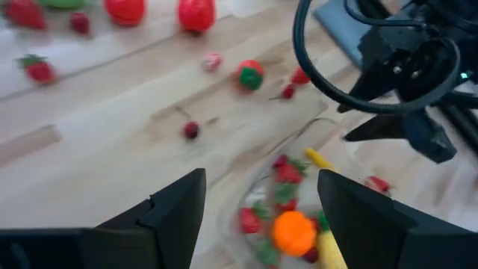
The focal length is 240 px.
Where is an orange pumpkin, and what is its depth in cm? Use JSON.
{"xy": [294, 232], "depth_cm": 28.6}
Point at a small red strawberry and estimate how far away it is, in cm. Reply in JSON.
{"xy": [78, 18], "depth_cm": 30.6}
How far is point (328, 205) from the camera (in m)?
0.097
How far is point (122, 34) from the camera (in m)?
0.339
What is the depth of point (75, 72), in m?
0.300
